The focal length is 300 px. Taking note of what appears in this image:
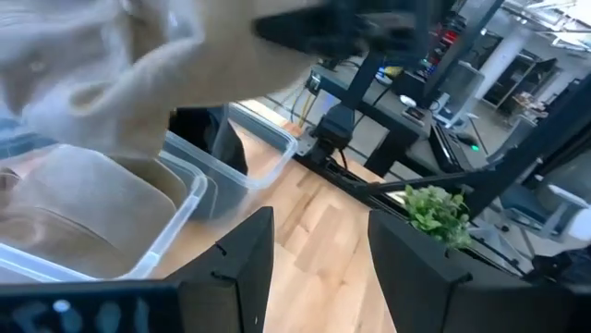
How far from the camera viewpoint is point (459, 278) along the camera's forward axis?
0.061 m

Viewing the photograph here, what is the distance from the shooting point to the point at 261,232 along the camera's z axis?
8.3cm

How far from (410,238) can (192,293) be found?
6.2cm

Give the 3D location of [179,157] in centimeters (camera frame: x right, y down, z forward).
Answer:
(-17.3, -1.7, 43.7)

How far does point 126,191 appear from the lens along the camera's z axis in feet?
1.053

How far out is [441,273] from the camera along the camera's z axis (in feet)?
0.209

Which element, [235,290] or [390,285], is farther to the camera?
[390,285]

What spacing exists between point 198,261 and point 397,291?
0.055 meters

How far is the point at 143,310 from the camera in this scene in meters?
0.035

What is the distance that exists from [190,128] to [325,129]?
426 mm

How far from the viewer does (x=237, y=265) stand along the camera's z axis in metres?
0.064

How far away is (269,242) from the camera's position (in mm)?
91

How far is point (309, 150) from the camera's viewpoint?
83.2 cm

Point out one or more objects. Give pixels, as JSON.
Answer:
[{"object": "hat", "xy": [121, 55]}, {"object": "bin", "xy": [186, 208]}]

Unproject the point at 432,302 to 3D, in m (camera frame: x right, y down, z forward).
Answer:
(0.031, 0.030, 0.067)

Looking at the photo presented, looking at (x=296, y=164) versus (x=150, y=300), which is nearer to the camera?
(x=150, y=300)

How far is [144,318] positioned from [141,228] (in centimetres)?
32.9

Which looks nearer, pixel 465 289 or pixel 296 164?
pixel 465 289
